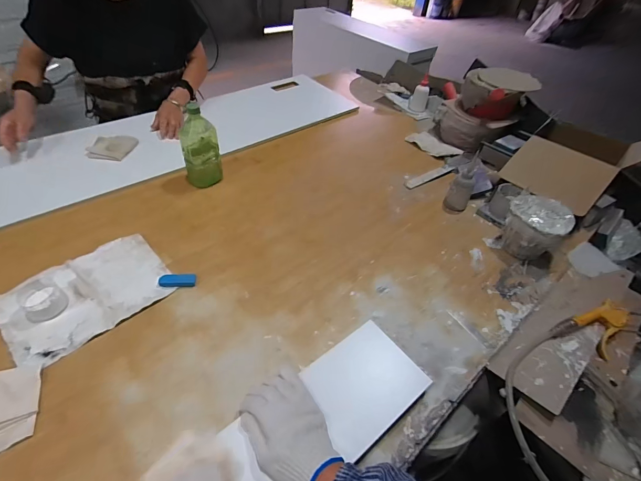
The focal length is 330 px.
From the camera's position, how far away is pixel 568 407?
53.9 centimetres

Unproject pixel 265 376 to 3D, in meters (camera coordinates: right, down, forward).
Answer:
(-0.094, 0.233, 0.558)

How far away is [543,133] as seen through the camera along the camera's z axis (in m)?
1.143

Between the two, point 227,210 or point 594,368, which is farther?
point 227,210

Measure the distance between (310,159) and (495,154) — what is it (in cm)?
64.9

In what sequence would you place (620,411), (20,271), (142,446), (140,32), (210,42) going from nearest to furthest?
(142,446) < (620,411) < (20,271) < (140,32) < (210,42)

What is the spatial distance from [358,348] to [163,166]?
78.5 cm

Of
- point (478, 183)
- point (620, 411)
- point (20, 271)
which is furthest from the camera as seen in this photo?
point (478, 183)

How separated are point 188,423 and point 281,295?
26.9 cm

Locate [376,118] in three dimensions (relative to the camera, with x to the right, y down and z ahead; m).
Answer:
(0.225, -0.492, 1.318)

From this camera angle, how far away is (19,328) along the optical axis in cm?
57.9

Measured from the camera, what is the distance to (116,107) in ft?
3.780

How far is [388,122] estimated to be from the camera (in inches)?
51.97

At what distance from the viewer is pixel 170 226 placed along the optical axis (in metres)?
0.792

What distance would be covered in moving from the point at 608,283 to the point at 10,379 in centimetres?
116.9

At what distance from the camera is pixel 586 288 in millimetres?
725

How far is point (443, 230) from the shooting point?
34.28 inches

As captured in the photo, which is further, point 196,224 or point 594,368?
point 196,224

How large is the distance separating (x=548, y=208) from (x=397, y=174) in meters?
0.418

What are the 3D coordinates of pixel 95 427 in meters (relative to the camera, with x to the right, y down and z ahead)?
(-0.333, 0.277, 0.483)

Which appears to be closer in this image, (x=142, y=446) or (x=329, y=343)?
(x=142, y=446)

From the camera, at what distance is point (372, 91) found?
59.55 inches

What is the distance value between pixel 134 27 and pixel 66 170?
534 millimetres
